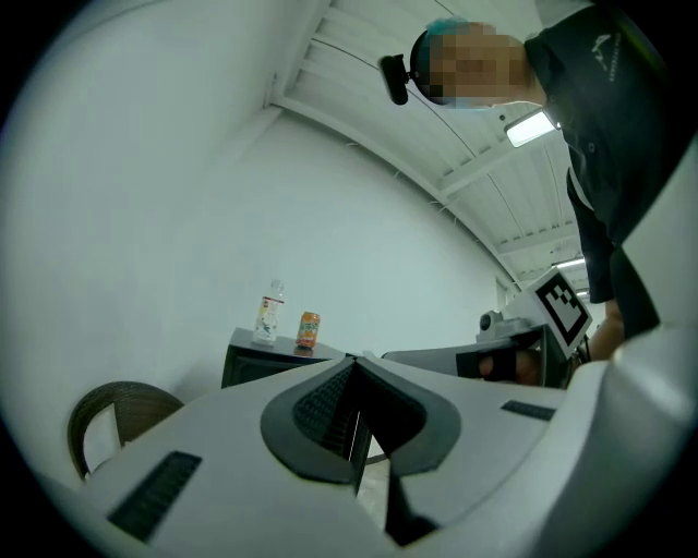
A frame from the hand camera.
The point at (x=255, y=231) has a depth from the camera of 87.8 centimeters.
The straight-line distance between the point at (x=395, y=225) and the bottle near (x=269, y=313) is 134.7 centimeters.
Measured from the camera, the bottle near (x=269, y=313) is 41.1 centimeters away.
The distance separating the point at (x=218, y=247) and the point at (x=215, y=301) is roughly 29.1 centimeters.
